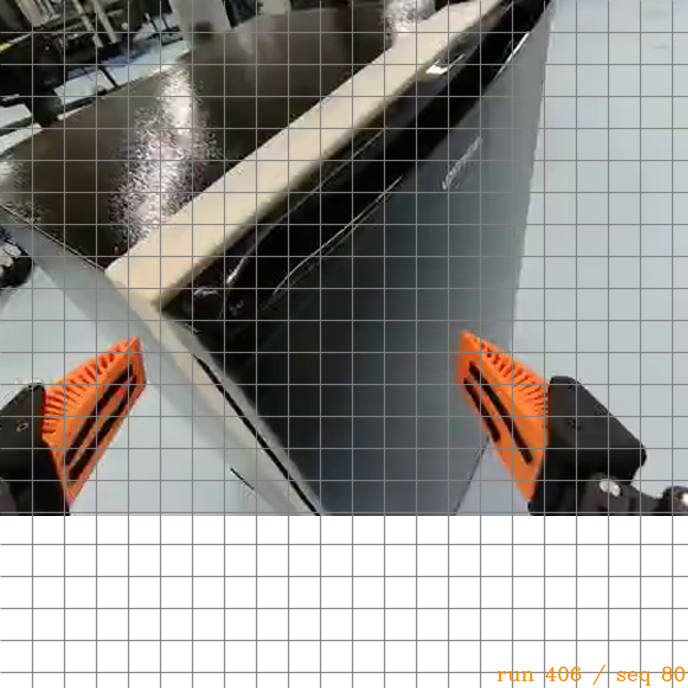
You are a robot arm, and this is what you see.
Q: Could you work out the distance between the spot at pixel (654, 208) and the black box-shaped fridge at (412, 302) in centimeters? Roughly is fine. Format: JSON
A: {"answer_cm": 131}
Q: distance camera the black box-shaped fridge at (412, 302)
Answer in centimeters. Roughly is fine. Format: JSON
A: {"answer_cm": 32}
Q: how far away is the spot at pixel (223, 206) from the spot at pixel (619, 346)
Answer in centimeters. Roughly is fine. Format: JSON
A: {"answer_cm": 105}
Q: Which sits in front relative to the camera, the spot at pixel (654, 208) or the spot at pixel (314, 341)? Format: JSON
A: {"answer": "spot at pixel (314, 341)"}
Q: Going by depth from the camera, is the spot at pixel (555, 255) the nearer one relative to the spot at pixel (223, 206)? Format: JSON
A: {"answer": false}
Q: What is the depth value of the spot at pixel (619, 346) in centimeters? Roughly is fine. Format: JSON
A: {"answer_cm": 98}
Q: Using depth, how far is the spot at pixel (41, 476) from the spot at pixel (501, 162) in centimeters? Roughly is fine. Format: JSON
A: {"answer_cm": 42}
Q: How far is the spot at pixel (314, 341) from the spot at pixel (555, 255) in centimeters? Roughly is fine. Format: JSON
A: {"answer_cm": 117}
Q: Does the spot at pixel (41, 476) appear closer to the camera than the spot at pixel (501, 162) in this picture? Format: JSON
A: {"answer": true}
